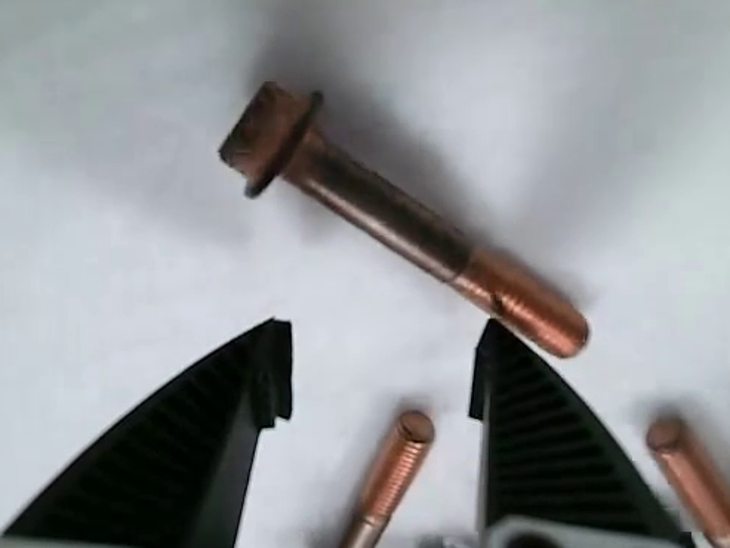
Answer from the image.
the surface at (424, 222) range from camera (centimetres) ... 12
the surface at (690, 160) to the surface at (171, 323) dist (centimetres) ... 11
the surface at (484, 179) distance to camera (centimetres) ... 12
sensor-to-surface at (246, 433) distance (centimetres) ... 11
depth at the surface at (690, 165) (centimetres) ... 12
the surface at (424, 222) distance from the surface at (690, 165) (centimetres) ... 5
